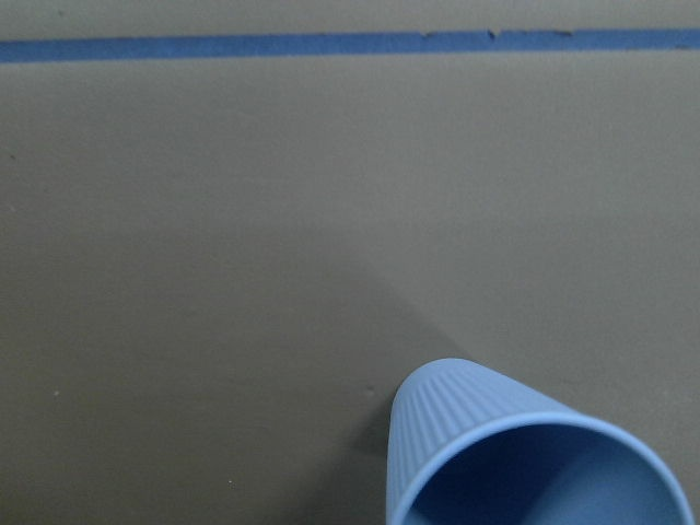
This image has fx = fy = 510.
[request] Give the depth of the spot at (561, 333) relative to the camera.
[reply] 24.0 cm
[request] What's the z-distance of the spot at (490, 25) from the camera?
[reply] 23.2 cm
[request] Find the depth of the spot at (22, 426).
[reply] 23.5 cm
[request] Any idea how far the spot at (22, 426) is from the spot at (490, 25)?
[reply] 28.4 cm
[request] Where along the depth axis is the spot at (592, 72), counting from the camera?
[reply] 23.4 cm
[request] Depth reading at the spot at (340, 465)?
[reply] 24.0 cm
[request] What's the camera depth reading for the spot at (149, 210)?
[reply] 23.2 cm
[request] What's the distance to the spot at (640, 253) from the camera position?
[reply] 23.9 cm
